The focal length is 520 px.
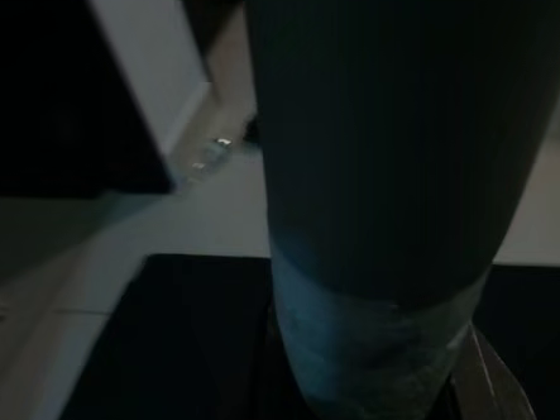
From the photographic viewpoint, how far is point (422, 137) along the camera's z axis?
0.181 feet

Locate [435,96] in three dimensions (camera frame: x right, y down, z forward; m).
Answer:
(0.016, -0.012, 0.052)

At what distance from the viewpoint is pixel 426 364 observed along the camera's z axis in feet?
0.20

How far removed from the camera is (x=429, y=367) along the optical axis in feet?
0.20

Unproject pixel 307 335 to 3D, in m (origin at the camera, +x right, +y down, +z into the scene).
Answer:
(0.003, 0.015, 0.061)

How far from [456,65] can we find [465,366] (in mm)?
41

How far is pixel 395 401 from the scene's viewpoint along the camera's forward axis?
63 mm

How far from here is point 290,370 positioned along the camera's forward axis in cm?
6.7

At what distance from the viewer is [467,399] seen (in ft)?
0.21

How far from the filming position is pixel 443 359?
0.201 ft

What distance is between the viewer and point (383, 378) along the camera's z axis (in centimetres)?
6.1

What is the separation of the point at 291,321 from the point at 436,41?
3.5 cm

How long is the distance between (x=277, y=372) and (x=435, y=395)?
21mm

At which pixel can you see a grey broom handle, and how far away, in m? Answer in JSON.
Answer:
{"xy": [398, 173], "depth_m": 0.059}
